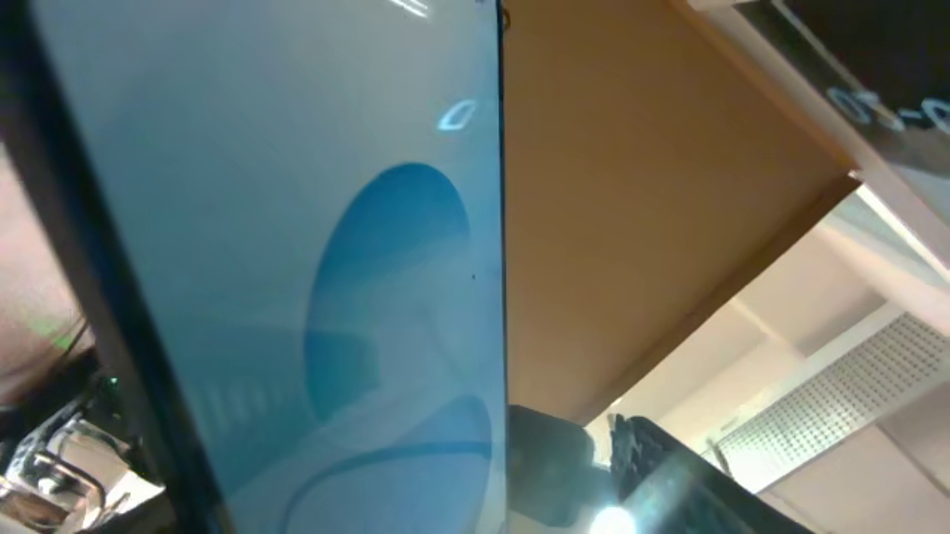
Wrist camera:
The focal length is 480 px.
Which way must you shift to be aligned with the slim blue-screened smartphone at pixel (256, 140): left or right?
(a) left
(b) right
a
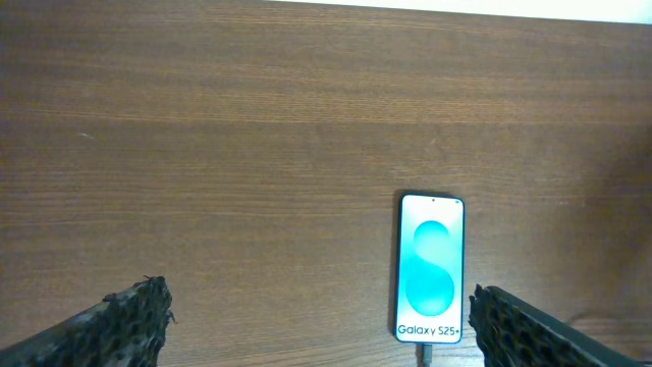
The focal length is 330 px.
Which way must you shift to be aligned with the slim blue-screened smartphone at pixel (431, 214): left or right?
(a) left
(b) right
b
